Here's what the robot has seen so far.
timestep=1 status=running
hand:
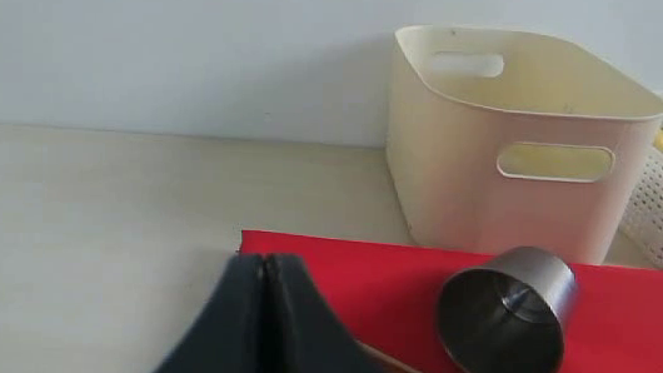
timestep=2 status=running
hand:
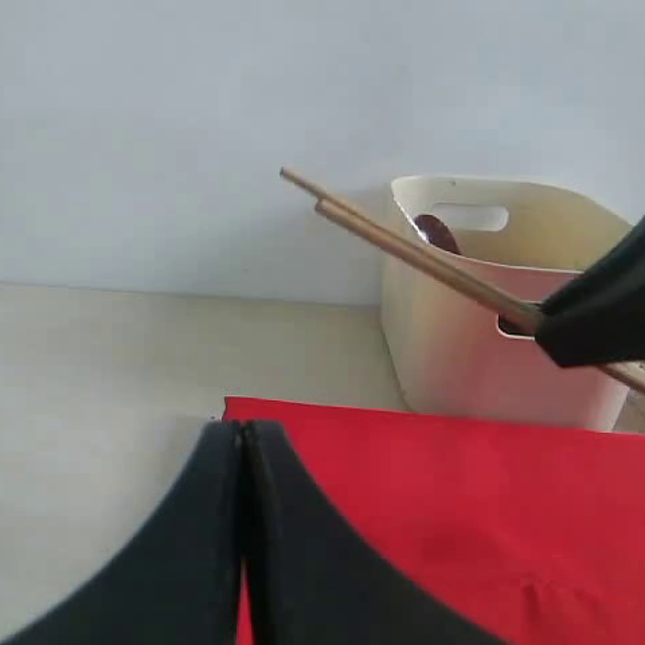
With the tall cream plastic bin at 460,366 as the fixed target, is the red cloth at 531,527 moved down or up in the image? up
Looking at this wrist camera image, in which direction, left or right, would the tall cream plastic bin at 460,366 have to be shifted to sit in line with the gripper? left
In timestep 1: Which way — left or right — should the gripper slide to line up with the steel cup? right
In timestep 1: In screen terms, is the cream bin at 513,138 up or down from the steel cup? up
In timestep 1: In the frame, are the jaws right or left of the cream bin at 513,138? left
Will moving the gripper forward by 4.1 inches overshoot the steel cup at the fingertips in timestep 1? no
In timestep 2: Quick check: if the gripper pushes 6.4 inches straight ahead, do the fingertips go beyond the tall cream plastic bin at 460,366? no
